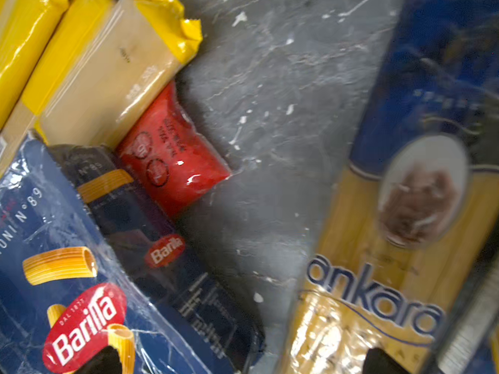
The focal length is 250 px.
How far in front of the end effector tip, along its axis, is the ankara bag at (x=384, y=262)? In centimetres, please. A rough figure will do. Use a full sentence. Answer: The approach depth from the fingertips to the ankara bag at (x=384, y=262) is about 5 cm.
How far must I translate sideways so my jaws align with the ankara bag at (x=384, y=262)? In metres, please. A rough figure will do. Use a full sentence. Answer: With respect to the gripper tips, the lateral displacement of the ankara bag at (x=384, y=262) is 0.08 m right.
